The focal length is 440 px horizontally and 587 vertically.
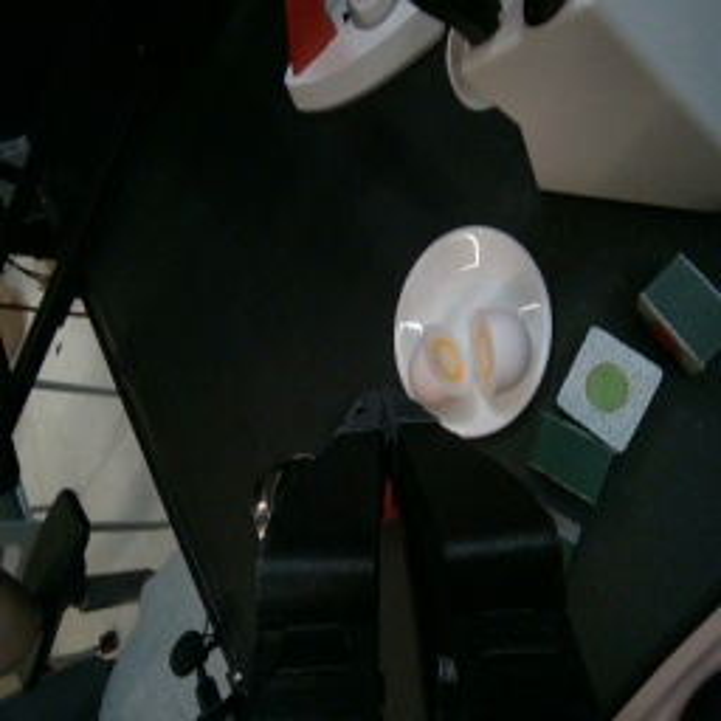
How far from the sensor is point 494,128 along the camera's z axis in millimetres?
297

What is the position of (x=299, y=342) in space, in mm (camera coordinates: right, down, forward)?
(-50, -12, 368)

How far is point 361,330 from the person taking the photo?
33.6 cm

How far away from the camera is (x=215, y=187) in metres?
0.45

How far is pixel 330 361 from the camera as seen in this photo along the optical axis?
0.35 meters

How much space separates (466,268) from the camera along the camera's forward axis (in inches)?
11.50

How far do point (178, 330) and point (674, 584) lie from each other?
435 millimetres

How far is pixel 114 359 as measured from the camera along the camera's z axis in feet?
1.71

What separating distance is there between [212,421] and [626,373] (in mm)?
337

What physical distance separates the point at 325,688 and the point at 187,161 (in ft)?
1.65

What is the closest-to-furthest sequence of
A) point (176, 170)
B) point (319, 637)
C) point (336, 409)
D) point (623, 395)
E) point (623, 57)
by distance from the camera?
point (319, 637)
point (623, 57)
point (623, 395)
point (336, 409)
point (176, 170)

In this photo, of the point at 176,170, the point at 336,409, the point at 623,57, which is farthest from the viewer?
the point at 176,170

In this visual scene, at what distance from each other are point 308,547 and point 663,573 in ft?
0.76

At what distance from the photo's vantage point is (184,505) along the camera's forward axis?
1.398 feet

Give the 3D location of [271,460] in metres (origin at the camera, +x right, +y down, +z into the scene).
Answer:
(-0.074, 0.062, 0.371)

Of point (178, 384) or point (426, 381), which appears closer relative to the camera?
point (426, 381)

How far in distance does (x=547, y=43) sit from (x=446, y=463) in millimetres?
153

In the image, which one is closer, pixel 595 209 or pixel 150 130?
pixel 595 209

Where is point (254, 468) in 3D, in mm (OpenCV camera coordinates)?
(-90, 69, 381)

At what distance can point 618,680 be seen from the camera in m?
0.23

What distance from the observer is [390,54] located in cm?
33.5

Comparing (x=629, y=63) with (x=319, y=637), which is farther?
(x=629, y=63)
